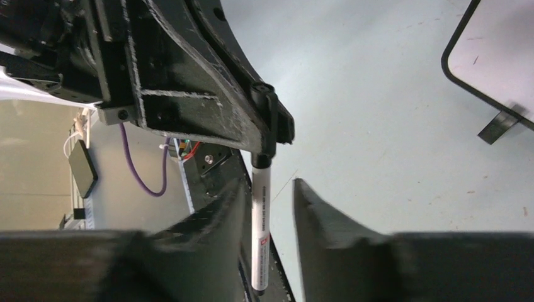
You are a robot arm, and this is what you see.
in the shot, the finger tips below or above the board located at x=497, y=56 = below
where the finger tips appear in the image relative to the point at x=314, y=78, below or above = below
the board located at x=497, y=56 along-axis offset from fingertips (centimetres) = 10.6
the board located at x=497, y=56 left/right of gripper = right
